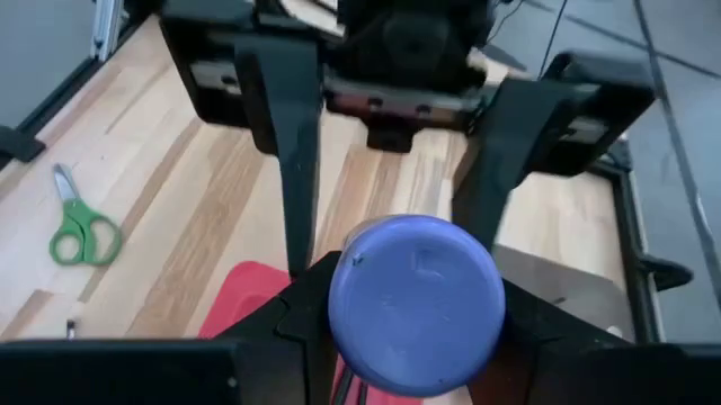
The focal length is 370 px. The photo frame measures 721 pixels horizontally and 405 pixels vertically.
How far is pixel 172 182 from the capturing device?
15.75 inches

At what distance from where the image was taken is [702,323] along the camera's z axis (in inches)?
63.92

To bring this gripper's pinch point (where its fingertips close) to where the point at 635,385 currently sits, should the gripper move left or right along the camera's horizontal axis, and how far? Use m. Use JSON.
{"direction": "right", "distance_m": 0.019}

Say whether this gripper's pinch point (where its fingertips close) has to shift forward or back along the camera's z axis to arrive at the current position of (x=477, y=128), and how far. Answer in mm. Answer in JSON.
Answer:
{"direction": "forward", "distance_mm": 32}

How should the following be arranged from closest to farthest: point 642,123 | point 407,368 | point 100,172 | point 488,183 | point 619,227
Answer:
point 407,368
point 488,183
point 100,172
point 619,227
point 642,123

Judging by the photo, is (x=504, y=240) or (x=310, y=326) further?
(x=504, y=240)

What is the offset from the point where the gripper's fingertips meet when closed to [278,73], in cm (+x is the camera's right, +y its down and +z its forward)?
(-3.8, -6.3, 1.5)

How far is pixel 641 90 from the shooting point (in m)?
0.131

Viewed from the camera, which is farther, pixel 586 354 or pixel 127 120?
pixel 127 120

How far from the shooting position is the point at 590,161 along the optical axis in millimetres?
164

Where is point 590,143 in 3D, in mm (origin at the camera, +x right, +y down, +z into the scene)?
(99, -27, 158)

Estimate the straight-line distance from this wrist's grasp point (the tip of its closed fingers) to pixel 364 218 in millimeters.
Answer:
327

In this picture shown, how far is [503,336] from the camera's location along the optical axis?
68 mm

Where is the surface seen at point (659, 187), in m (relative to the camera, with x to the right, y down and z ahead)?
(1.639, -0.096, 1.995)

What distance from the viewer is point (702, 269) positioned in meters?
1.780

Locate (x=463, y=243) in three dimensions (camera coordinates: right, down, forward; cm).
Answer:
(2.0, 0.7, 7.0)

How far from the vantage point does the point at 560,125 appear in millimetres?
135

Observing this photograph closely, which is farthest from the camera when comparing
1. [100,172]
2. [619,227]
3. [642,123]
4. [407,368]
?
[642,123]

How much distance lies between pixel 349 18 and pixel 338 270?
11.2 cm

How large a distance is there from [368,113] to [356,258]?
0.352 ft

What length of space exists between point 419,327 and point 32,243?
0.418 meters

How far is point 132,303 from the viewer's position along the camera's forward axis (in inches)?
13.21

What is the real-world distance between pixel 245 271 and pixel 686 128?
118.48 inches

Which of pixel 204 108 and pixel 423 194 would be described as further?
pixel 423 194

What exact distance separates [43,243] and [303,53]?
365 mm

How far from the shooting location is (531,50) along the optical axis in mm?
2324

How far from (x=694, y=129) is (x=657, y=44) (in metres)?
0.874
